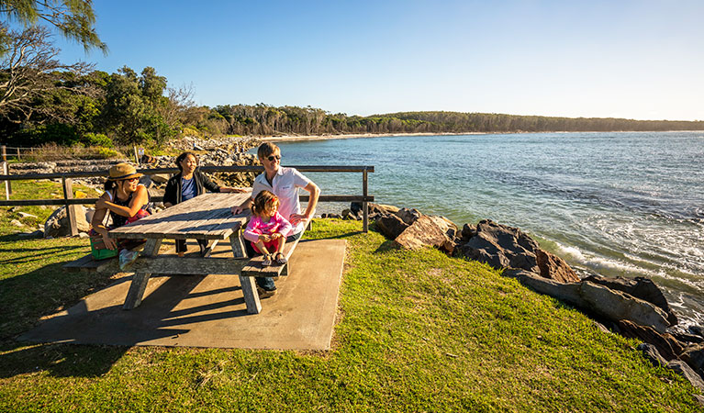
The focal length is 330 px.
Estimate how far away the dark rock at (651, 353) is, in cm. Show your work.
Edges: (641, 343), (663, 367)
True span ≈ 30.9 cm
Span in pixels = √((663 - 641)² + (367 - 343)²) = 33 px
Distance from the camera = focal length × true span / span in pixels = 330 × 30.9 / 33 = 309.0 cm
